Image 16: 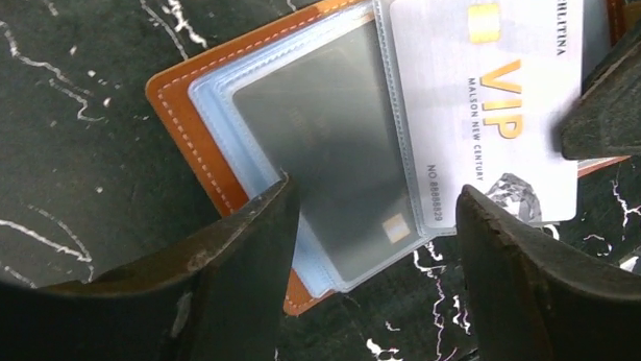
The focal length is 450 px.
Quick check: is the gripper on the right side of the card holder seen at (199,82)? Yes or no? Yes
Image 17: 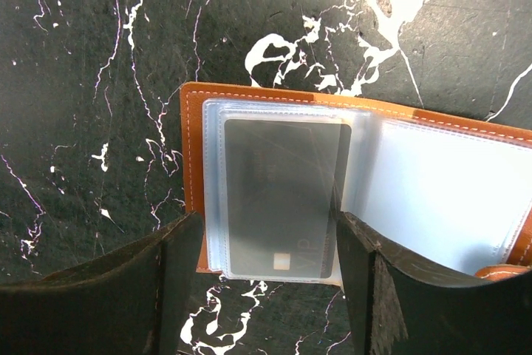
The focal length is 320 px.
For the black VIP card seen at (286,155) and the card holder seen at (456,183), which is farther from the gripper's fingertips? card holder
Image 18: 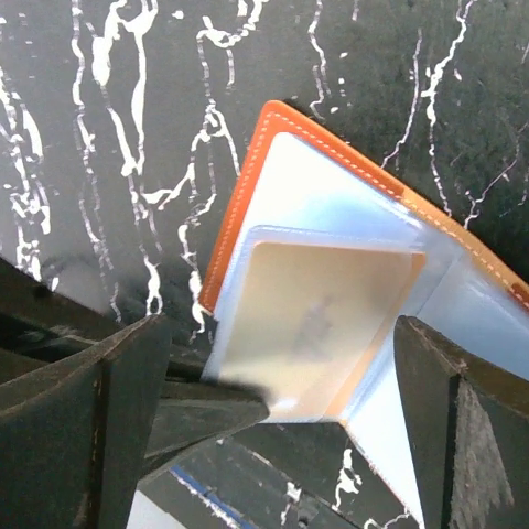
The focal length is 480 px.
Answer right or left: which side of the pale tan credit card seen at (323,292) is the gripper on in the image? left
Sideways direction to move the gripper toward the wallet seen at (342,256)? right
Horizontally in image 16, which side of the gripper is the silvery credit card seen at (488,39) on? right
